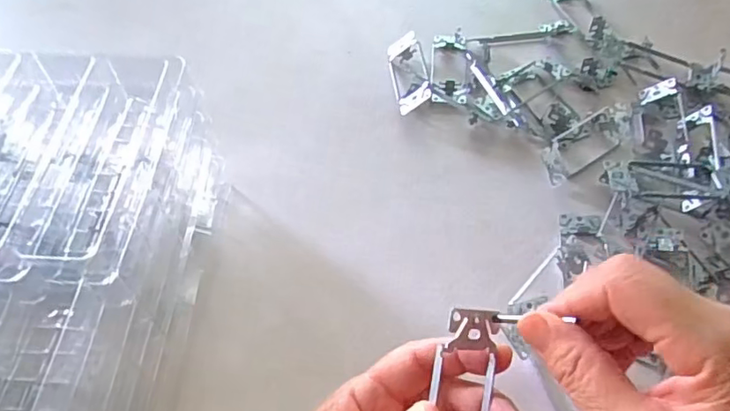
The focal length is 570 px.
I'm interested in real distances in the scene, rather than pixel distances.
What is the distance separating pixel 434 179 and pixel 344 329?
0.532 ft

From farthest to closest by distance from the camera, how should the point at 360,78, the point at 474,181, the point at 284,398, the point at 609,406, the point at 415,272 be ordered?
the point at 360,78 → the point at 474,181 → the point at 415,272 → the point at 284,398 → the point at 609,406

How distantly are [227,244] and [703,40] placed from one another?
20.68 inches

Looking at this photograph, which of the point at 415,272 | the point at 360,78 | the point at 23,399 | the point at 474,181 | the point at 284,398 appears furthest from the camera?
the point at 360,78

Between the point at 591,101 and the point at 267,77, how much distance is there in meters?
0.323

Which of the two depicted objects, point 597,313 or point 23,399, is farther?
point 23,399

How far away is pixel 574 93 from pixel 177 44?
0.419m

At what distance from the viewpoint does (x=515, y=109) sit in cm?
54.4

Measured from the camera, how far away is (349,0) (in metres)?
0.670

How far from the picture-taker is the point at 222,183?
50.0cm

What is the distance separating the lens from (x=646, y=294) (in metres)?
0.213

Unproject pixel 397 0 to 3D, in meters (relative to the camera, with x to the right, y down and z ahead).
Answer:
(0.037, -0.239, 0.663)

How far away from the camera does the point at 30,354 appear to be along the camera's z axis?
305 millimetres

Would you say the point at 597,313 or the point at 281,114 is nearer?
the point at 597,313

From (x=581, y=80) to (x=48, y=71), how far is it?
0.468m

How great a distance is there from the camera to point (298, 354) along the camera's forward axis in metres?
0.414

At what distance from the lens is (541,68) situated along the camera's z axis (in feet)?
1.885

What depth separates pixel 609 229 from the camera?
472mm

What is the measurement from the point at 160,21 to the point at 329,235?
352 millimetres

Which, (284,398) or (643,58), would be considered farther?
(643,58)

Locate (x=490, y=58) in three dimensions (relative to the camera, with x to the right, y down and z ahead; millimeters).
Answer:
(130, -152, 589)

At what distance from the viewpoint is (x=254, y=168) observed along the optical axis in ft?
1.686

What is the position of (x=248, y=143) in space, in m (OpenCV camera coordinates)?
(-0.109, -0.058, 0.531)
